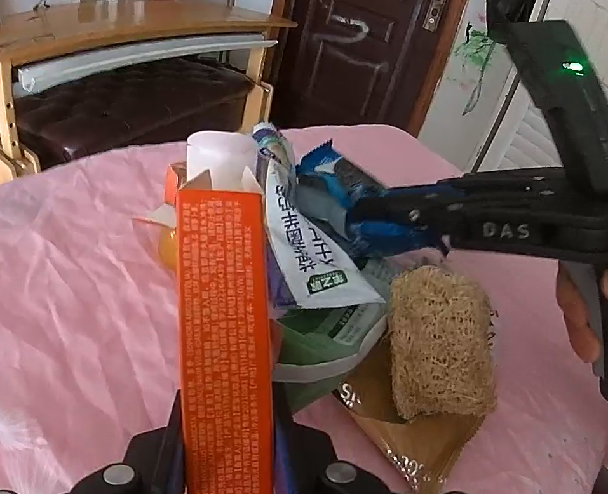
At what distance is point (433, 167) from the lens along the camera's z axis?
1.425 ft

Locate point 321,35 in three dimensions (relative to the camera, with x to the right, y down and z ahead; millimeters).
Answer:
(137, -1094, 1814)

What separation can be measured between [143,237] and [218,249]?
133 millimetres

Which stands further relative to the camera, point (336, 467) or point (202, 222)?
point (202, 222)

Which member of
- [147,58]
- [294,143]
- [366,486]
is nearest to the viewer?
[366,486]

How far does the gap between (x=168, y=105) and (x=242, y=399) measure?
1160 mm

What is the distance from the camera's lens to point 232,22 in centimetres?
114.1

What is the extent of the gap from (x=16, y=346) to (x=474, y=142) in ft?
5.964

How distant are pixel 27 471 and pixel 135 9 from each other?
1.395 metres

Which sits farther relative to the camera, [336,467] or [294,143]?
[294,143]

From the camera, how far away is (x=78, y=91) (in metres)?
1.004

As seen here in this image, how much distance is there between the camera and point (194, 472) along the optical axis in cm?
8.6

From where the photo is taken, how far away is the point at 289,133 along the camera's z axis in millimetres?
385

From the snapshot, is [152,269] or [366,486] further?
[152,269]

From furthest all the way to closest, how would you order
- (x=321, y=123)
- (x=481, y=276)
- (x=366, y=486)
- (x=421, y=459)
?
(x=321, y=123) → (x=481, y=276) → (x=421, y=459) → (x=366, y=486)

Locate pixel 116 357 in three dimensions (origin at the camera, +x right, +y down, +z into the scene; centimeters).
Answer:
(-8.1, 4.7, 15.0)

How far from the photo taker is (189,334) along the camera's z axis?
9.5cm

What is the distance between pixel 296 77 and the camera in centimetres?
200.5

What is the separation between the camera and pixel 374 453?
15.3cm

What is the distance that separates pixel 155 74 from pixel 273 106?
1006mm

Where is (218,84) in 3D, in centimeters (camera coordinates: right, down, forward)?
(-28.1, -59.4, 130.3)

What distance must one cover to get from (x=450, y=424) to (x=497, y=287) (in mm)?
168

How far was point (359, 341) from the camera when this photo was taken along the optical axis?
13.6 cm
